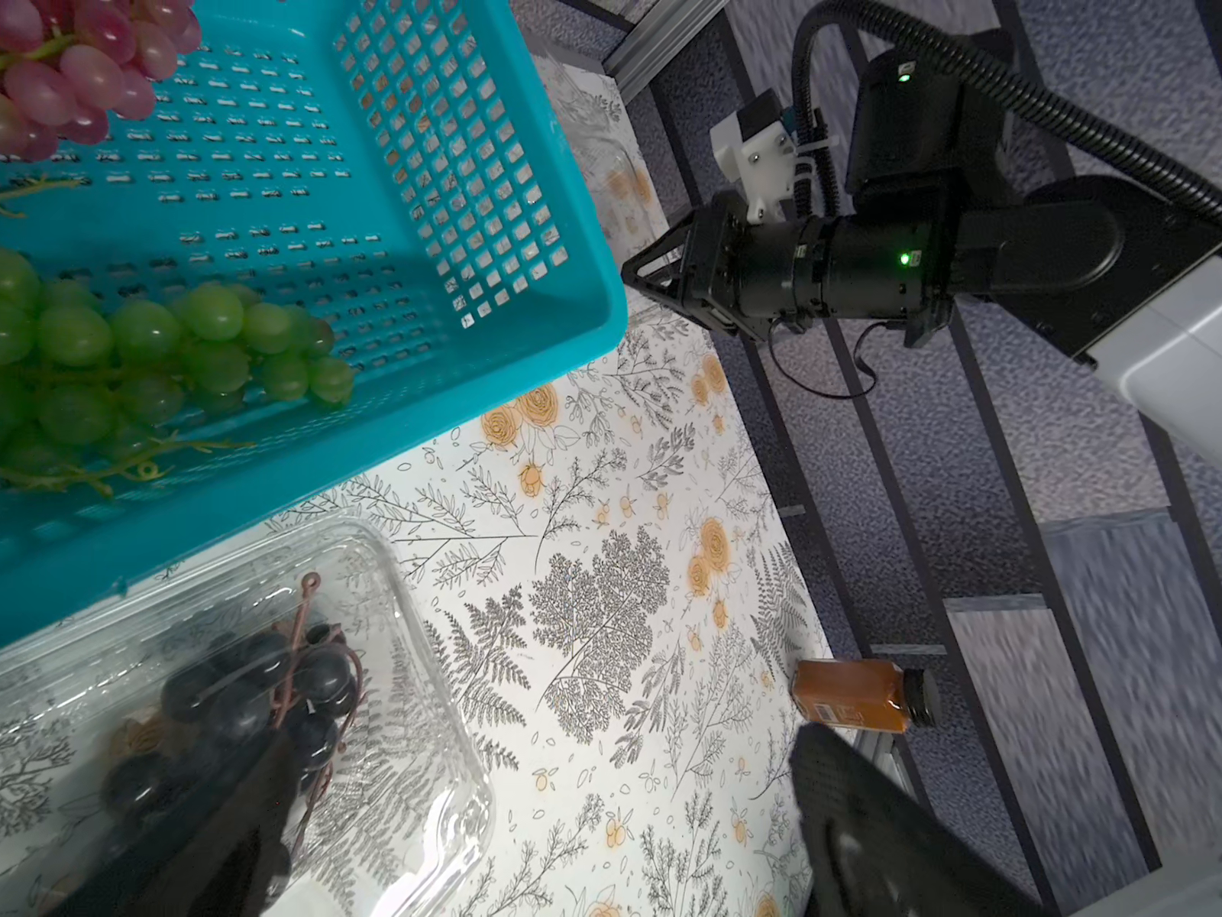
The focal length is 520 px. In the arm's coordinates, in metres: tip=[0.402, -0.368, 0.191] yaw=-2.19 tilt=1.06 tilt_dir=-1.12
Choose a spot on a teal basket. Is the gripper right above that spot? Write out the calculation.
Teal basket: pixel (347, 166)
Going straight down, the gripper lands at: (294, 719)
Gap right in the image: about -0.015 m (measured parallel to the ground, though from here the point appears right of the landing spot)
Gap up in the image: about 0.266 m
Image right, in the arm's axes = (cos(yaw), sin(yaw)) = (cos(-2.19), sin(-2.19)) = (-0.580, -0.814)
Image up, in the arm's axes = (-sin(yaw), cos(yaw)) = (0.814, -0.580)
Move = gap right * image right + gap up * image up = -0.015 * (-0.580, -0.814) + 0.266 * (0.814, -0.580) = (0.225, -0.142) m
Target = tip + move = (0.402, -0.368) + (0.225, -0.142) = (0.627, -0.510) m
Distance to move = sqrt(0.225^2 + (-0.142)^2) = 0.266 m
Lined up (within 0.02 m)? 0.266 >= 0.02, so no
